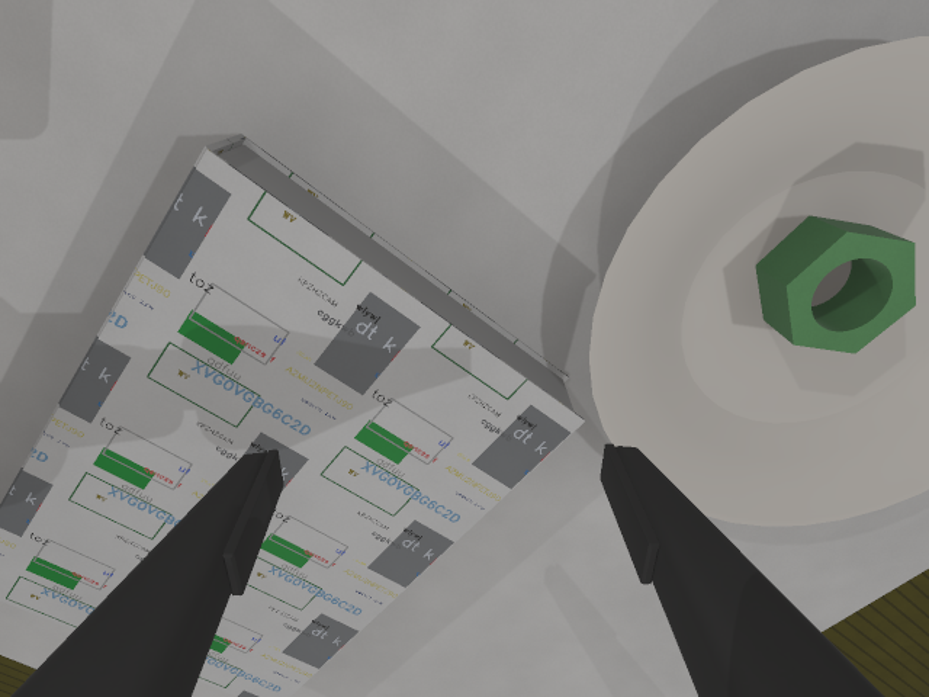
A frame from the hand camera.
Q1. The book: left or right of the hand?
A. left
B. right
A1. A

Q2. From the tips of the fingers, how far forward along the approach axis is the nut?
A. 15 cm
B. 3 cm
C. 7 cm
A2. C

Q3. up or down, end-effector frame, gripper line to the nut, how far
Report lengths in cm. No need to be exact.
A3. 1 cm up

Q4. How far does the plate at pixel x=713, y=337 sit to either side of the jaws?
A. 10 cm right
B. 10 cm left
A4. A

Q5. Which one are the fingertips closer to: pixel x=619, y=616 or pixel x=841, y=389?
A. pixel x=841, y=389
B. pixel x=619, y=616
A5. A

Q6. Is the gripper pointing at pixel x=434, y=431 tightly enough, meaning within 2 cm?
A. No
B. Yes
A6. A

